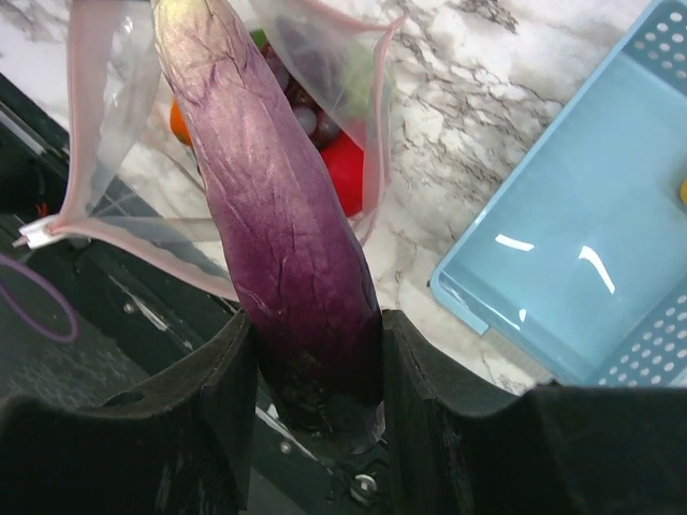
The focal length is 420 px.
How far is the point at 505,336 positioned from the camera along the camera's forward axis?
392mm

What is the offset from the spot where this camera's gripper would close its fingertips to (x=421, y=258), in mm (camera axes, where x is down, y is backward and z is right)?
(-22, -287, 83)

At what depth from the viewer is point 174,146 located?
46.1 cm

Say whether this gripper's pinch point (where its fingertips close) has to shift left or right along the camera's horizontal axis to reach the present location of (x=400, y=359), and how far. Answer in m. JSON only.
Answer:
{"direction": "right", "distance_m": 0.018}

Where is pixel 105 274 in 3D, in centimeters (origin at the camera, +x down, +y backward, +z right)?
(1.6, -48.7, -28.1)

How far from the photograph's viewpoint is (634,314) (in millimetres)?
410

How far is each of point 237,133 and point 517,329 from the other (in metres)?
0.39

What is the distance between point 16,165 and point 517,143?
531mm

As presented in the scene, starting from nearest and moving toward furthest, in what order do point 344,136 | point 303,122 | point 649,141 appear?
point 303,122, point 344,136, point 649,141

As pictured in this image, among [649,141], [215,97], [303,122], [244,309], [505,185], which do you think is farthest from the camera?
[649,141]

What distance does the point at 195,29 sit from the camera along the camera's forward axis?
0.324 feet

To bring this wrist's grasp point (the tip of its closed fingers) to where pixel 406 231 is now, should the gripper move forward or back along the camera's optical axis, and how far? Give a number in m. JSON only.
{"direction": "forward", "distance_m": 0.286}

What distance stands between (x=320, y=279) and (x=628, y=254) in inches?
15.88

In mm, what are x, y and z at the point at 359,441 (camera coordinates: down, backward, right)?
(60, -139, 4)

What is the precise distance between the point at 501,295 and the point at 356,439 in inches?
12.84

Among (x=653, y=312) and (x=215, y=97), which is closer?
(x=215, y=97)

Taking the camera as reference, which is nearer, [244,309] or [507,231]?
[244,309]

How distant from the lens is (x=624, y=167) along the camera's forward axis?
396mm

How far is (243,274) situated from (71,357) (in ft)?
1.67

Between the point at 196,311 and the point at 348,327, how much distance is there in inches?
15.63

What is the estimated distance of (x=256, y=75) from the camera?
104 millimetres

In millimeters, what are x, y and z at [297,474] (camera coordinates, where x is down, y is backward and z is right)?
(245, -479, -56)

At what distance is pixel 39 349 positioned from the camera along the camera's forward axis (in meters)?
0.51

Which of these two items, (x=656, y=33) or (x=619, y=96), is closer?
(x=656, y=33)

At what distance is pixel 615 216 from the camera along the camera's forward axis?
1.318ft

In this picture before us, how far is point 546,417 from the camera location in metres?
0.03

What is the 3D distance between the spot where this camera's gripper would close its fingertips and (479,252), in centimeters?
30.9
